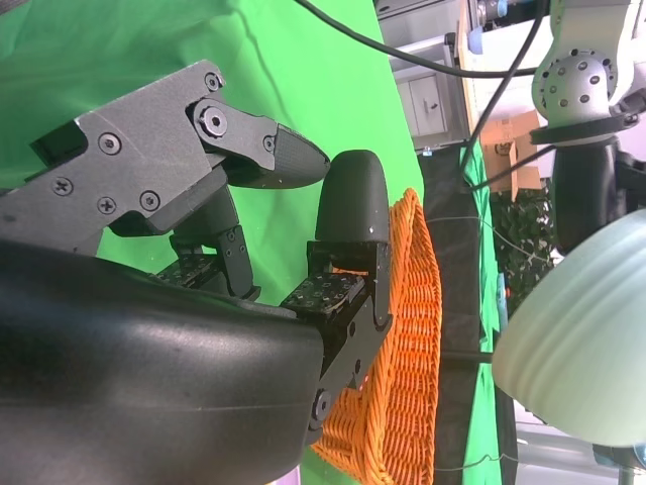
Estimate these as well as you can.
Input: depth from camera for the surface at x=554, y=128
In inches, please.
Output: approximately 11.8 in
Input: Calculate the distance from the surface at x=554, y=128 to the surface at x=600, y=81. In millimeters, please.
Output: approximately 41 mm
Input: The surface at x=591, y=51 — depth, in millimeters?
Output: approximately 281 mm
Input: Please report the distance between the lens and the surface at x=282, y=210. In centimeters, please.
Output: approximately 32.9 cm
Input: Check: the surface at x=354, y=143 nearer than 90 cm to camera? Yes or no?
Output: yes
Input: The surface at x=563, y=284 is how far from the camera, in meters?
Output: approximately 0.260 m
